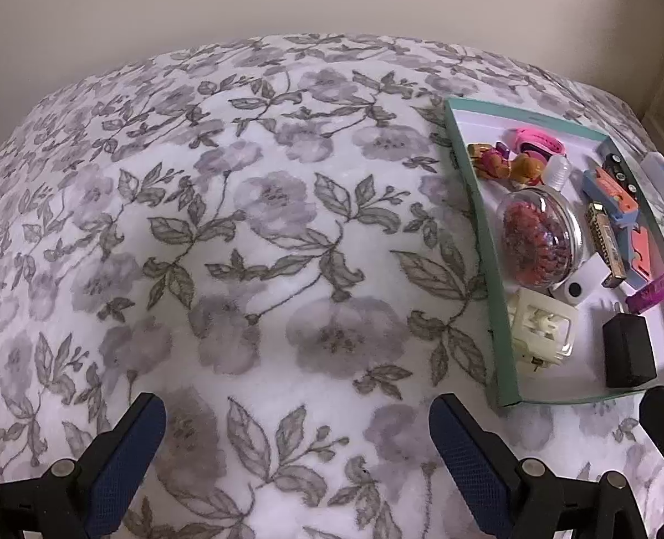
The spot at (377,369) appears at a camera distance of 21 cm.
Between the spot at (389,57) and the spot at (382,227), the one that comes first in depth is the spot at (382,227).
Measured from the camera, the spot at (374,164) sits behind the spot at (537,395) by 11 cm.
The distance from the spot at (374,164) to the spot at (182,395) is 25 cm.
